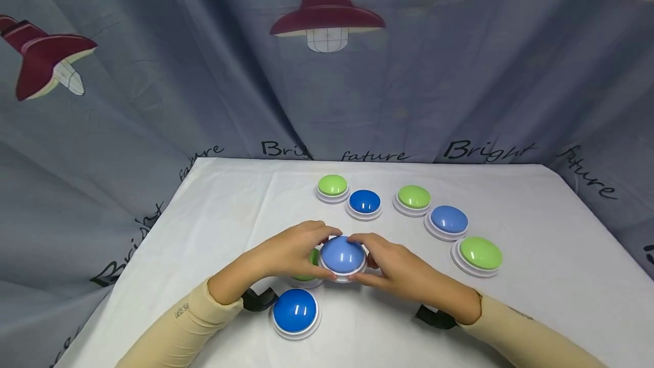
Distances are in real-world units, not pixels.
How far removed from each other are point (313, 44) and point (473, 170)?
1.773 feet

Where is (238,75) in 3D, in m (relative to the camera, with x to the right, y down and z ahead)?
(-0.172, -0.254, 0.513)

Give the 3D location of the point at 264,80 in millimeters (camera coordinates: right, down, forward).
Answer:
(-117, -245, 516)

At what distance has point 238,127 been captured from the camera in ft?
2.100

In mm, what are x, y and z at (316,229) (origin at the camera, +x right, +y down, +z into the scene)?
(-5, 80, 388)

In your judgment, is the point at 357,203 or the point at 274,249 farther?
the point at 357,203

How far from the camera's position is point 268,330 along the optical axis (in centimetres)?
40.8

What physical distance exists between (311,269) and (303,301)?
0.325 ft

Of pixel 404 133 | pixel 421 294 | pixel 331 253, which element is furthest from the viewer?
pixel 404 133

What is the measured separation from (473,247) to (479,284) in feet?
0.239

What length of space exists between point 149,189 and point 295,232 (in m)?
0.411

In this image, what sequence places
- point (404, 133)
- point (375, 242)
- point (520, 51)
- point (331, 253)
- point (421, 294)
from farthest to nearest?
point (404, 133) > point (520, 51) > point (331, 253) > point (375, 242) > point (421, 294)

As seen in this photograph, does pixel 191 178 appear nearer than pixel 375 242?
No

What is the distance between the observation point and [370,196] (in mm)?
574

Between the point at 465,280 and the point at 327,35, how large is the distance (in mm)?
572

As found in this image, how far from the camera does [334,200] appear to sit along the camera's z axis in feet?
2.001

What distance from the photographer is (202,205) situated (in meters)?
0.616

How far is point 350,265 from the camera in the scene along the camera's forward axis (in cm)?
40.5

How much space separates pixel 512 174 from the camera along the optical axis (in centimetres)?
63.2

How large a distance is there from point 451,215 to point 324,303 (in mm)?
336

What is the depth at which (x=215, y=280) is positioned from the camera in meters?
0.344

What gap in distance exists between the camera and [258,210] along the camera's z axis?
1.968ft

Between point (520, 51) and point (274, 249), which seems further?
point (520, 51)
